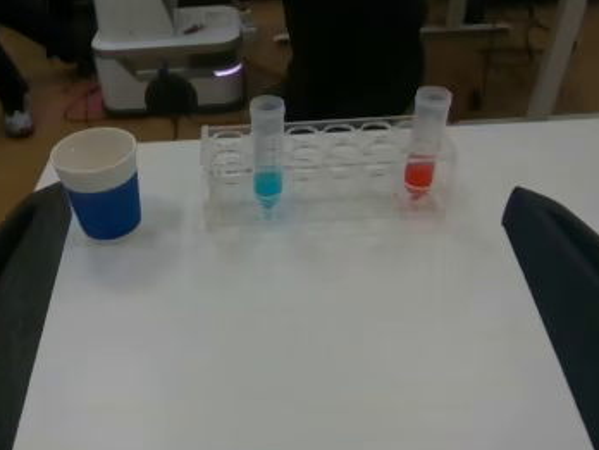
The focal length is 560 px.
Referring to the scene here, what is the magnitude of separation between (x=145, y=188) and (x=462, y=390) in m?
0.38

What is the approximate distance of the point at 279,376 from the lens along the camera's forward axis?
423 millimetres

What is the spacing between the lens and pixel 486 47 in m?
2.69

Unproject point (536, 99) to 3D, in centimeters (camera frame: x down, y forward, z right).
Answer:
(-44.7, 206.1, 83.4)

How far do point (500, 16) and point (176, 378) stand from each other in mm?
3124

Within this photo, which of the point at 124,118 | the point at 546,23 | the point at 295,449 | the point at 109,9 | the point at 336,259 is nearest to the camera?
the point at 295,449

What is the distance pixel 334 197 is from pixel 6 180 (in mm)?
1652

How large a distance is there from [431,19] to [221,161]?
107.59 inches

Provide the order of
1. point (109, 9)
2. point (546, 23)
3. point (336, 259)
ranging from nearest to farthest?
point (336, 259), point (109, 9), point (546, 23)

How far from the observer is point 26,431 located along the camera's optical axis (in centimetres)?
37.8

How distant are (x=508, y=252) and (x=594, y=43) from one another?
2648mm

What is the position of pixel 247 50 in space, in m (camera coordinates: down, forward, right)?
(-0.848, 2.700, -0.260)

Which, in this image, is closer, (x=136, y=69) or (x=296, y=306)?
(x=296, y=306)

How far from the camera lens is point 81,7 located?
111.01 inches

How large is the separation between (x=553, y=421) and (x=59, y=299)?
0.40 metres

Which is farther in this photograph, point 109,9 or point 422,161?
point 109,9

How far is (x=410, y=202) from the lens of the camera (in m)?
0.58

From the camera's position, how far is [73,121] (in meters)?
2.17

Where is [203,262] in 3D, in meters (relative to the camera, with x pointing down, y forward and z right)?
(0.035, 0.514, -0.090)

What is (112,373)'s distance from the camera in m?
0.42

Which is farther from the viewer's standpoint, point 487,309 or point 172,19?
point 172,19

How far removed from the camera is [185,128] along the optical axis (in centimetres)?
211.2

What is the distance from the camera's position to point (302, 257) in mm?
524
